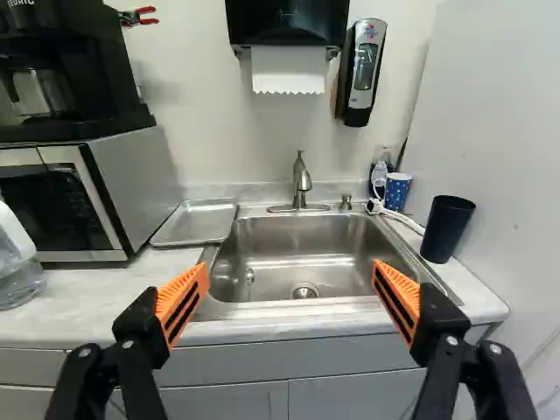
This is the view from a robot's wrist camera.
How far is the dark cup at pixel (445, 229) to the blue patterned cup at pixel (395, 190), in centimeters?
28.3
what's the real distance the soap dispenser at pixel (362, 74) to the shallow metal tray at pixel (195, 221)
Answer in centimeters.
74.5
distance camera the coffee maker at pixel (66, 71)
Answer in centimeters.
46.6
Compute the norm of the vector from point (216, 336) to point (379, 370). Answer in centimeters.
38.6
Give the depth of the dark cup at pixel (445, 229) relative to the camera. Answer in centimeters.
52.0
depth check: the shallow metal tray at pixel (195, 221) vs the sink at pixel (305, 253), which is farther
sink
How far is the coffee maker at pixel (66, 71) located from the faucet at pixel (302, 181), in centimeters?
62.9
